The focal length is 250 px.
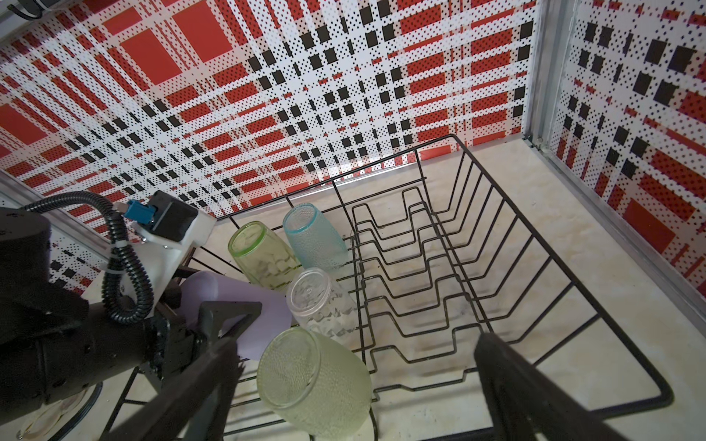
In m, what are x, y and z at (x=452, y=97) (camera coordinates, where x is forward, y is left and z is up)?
(0.504, -0.193, 0.224)

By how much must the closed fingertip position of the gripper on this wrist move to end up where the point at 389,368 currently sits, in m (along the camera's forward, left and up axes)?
(0.206, -0.039, -0.124)

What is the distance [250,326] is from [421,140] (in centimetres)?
48.0

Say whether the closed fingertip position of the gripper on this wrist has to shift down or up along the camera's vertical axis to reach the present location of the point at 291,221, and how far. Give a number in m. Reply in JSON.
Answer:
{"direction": "up", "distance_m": 0.043}

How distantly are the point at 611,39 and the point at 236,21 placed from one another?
560 mm

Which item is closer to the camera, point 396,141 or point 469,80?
point 469,80

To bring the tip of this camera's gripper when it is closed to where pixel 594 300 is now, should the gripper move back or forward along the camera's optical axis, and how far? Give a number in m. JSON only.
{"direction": "forward", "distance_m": 0.088}

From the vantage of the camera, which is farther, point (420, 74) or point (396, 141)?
point (396, 141)

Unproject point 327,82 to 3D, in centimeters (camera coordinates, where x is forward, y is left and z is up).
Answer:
(49.1, 6.0, 24.7)

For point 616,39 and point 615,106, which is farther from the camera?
point 615,106

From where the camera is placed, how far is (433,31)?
43.0 cm

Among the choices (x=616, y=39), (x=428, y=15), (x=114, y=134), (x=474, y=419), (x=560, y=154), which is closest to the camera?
(x=474, y=419)

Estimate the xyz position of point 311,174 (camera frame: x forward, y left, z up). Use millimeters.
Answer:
(644, 121, 100)

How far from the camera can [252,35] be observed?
43.3 cm

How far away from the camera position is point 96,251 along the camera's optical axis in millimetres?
737

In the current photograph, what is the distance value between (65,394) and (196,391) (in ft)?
0.66

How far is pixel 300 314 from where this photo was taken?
273 mm

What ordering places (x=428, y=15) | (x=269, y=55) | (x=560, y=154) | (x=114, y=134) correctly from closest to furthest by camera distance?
1. (x=428, y=15)
2. (x=269, y=55)
3. (x=560, y=154)
4. (x=114, y=134)

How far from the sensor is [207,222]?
22.9 cm

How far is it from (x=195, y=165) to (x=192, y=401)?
67.6cm

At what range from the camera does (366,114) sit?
53.5 centimetres

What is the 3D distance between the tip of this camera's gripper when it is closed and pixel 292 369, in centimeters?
13.0

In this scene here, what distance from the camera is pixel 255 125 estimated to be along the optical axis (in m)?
0.55

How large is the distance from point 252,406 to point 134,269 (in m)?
0.24

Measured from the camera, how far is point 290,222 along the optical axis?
1.145ft

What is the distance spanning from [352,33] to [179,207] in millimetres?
395

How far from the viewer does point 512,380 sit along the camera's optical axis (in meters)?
0.08
